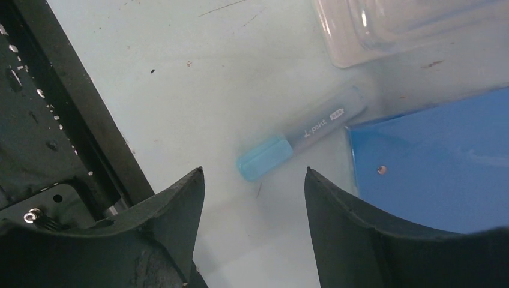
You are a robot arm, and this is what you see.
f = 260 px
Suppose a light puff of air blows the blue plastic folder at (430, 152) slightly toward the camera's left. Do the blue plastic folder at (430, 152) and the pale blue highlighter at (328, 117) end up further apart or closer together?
closer together
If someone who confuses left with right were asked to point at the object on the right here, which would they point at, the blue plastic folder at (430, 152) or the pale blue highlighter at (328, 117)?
the pale blue highlighter
